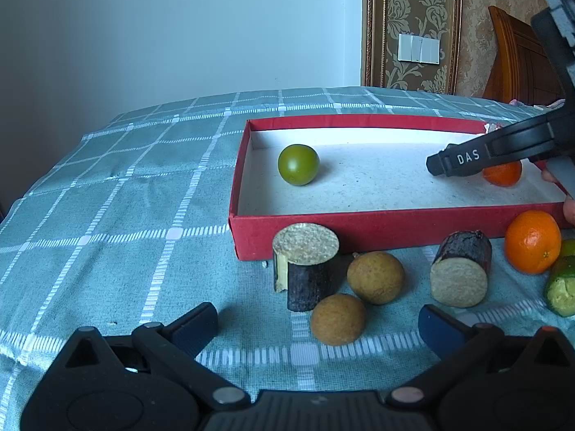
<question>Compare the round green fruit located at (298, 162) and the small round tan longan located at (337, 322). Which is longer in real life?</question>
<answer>the round green fruit</answer>
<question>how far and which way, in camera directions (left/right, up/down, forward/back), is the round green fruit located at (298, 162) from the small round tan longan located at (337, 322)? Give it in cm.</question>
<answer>left 2.4 cm, then up 9.5 cm, then forward 10.3 cm</answer>
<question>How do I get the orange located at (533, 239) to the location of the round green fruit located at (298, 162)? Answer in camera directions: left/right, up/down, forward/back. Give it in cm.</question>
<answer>left 15.1 cm, then up 6.0 cm, then forward 7.5 cm</answer>
